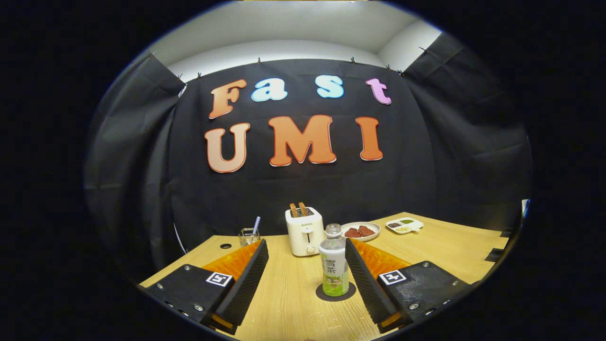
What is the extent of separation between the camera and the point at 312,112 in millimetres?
760

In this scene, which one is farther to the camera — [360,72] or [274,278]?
[360,72]

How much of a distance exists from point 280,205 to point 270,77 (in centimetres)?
89.5

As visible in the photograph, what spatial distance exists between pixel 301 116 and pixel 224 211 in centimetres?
69.2

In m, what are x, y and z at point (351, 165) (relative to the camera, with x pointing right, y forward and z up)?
(0.219, 0.756, 0.065)

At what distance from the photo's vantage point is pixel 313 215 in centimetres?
46.5

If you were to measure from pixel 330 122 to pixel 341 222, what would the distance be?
588 mm

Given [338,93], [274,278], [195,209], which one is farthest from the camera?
[338,93]

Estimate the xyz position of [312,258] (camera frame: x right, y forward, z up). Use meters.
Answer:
(0.016, 0.399, -0.278)

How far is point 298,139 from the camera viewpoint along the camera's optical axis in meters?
0.734

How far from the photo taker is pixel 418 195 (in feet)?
2.642

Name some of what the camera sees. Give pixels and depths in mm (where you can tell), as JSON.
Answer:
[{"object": "bottle", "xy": [333, 262], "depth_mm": 204}, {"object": "table", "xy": [440, 246]}, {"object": "cup", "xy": [248, 236], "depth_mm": 473}, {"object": "coaster", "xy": [350, 292]}]

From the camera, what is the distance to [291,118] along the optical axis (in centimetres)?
74.6

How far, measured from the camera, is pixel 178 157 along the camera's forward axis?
67.3cm

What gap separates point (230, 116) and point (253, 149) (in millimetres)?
292

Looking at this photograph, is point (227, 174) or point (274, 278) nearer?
point (274, 278)

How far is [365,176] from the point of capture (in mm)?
763

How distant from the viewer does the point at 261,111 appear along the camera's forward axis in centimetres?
74.3
